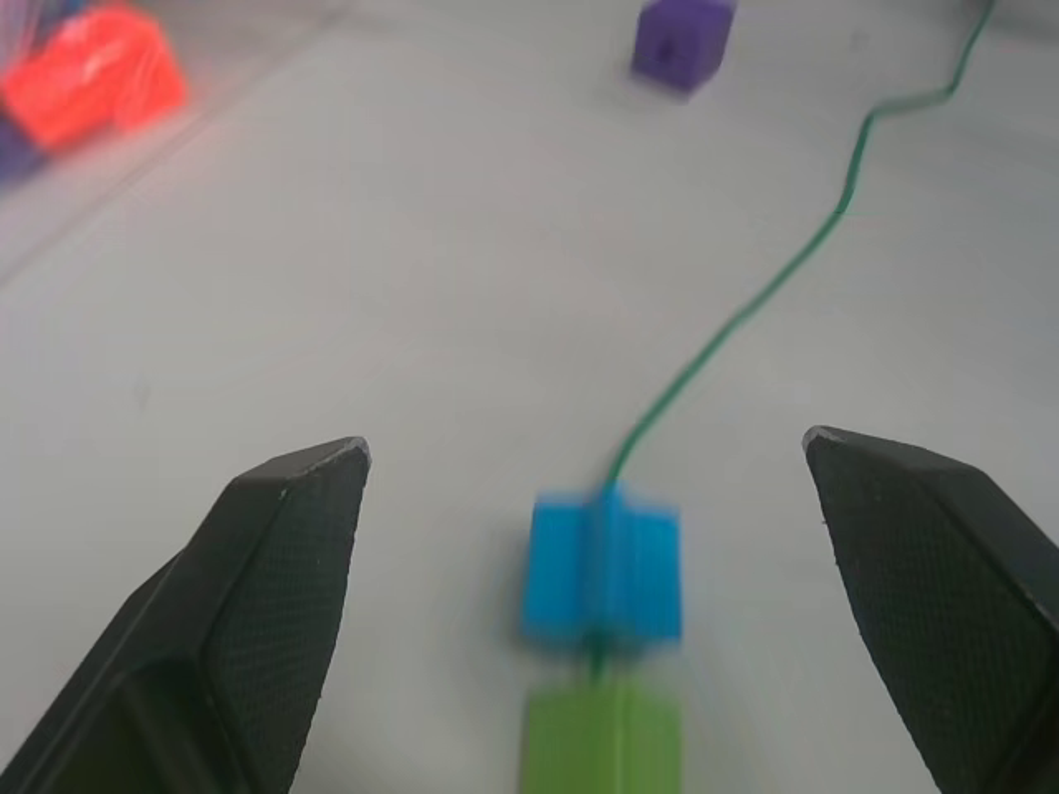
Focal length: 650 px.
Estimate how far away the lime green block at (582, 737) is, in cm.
12.5
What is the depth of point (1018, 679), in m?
0.059
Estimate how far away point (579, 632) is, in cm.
13.2
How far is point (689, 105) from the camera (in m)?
0.272
